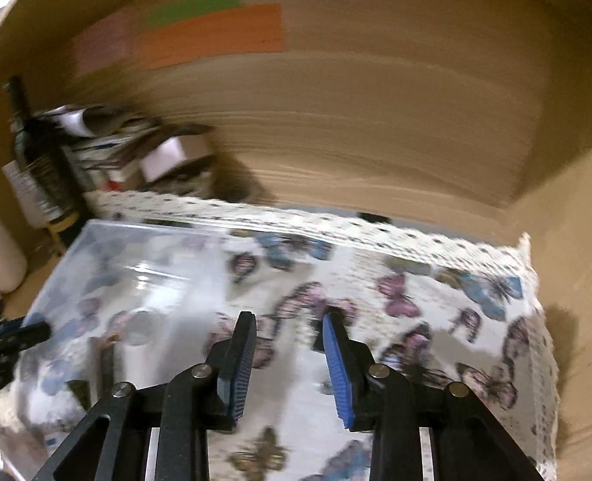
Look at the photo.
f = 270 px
Report the depth value at the point at <281, 167>. Use cm. Roughly is fine. Leave out the unit. -> 36
Guess how far the point at <409, 290> is from the lens. Use cm. Roughly is fine. Leave out the unit. -> 25
What depth would a depth sensor at the camera report for the point at <471, 209> (cm)? Roughly is fine. Leave out the unit. -> 31
Camera distance of the point at <254, 211> (cm)? Roughly is fine. Leave out the unit. -> 31
What's the spatial distance between the point at <153, 282> and the point at <281, 167> (cm)? Roughly is fine. Leave out the unit. -> 22
Find the real distance, not the image one, between the point at <205, 227> and the point at <248, 140>. Use cm. Roughly is fine. Leave out the unit. -> 13
